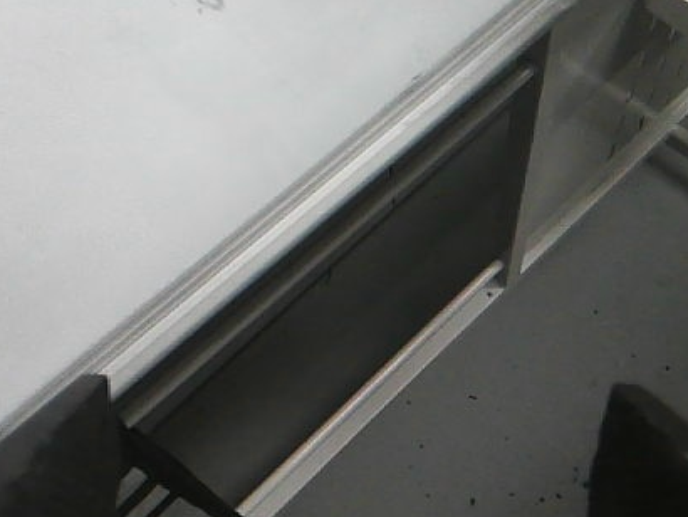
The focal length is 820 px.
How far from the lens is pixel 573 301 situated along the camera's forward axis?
1168 millimetres

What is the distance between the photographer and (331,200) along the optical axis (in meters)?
0.31

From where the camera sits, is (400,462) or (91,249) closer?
(91,249)

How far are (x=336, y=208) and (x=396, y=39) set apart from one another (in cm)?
6.8

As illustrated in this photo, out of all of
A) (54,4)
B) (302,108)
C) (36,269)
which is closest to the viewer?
(54,4)

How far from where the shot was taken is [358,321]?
3.836 feet

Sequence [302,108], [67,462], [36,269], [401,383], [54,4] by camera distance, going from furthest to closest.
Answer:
[401,383] > [302,108] > [36,269] > [54,4] > [67,462]

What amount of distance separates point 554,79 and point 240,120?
0.27m

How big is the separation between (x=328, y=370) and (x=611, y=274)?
42.5 centimetres

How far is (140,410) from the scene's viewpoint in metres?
0.40

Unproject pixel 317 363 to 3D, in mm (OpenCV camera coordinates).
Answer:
(-36, 143, 1148)

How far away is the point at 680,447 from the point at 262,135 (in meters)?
0.22

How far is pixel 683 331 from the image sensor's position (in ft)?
3.72

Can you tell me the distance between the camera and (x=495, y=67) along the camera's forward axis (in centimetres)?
32.6

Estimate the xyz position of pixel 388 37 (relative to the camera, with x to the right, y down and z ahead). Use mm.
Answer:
(17, -82, 303)

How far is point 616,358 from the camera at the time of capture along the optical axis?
112.8cm

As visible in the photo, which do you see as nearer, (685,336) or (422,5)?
(422,5)

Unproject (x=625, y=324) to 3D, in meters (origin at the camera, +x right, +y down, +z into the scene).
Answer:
(0.388, 0.091, 1.147)

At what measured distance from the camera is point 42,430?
0.314 ft

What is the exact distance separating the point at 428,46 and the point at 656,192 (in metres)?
1.01

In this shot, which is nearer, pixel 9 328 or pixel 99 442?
pixel 99 442

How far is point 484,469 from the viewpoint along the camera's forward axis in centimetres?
108.3

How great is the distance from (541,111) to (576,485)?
2.295 feet
